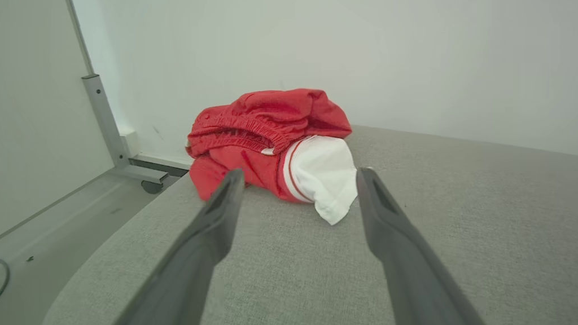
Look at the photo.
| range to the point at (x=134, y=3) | 75 centimetres |
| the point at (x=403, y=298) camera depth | 7 centimetres |
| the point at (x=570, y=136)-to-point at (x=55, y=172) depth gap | 19 centimetres |
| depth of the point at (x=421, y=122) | 64 centimetres |
